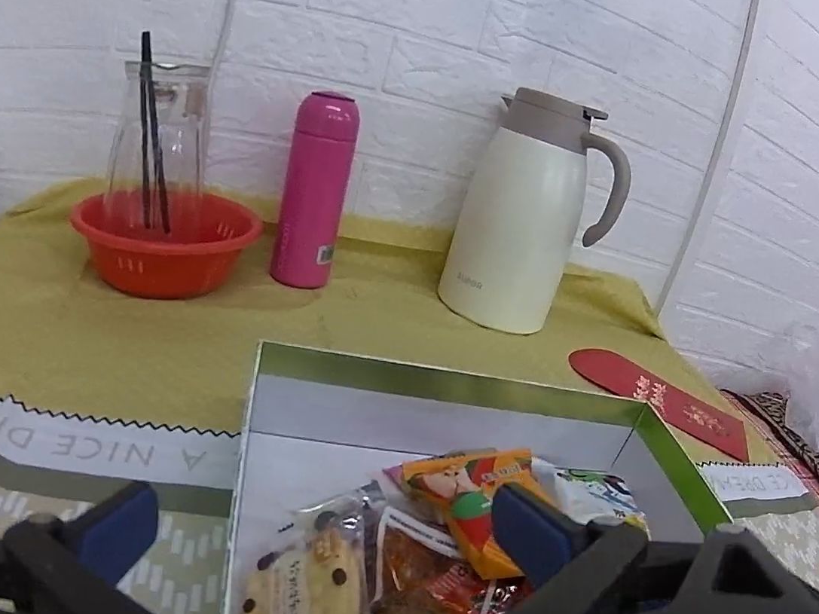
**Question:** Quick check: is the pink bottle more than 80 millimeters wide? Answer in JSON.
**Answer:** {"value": false}

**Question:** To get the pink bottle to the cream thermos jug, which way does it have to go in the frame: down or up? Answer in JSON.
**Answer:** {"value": "down"}

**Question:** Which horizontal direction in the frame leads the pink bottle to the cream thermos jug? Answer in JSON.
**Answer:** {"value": "right"}

